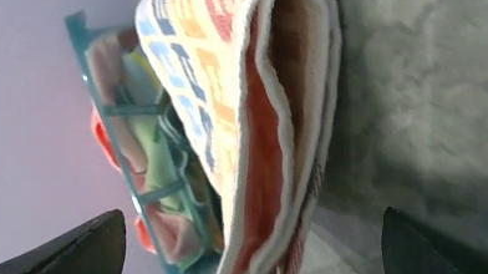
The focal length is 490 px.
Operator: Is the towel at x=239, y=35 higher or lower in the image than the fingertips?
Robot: higher
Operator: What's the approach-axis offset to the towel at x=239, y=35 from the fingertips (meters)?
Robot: 0.028 meters
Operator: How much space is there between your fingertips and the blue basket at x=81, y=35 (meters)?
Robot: 0.428 meters
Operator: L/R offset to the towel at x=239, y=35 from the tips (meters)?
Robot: 0.003 meters left
